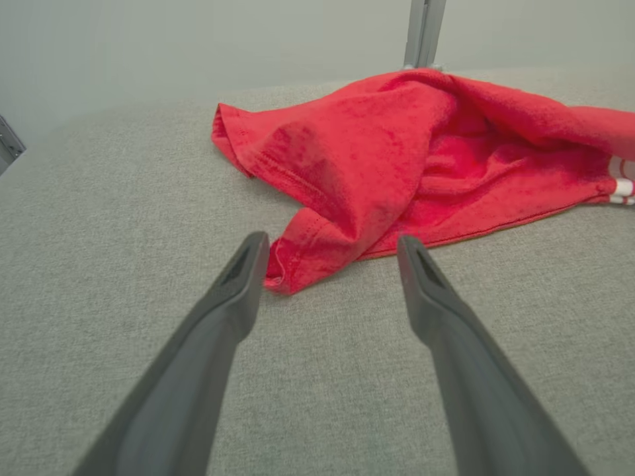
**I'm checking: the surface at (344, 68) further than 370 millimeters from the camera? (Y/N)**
Y

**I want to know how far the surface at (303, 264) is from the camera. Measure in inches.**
approximately 7.6 inches

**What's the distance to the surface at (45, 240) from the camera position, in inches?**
approximately 9.6 inches

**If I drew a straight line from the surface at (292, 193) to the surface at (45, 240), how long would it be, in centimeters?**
approximately 19.4 centimeters

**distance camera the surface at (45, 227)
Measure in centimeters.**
approximately 25.6 centimeters

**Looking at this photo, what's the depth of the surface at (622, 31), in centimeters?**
approximately 74.2 centimeters

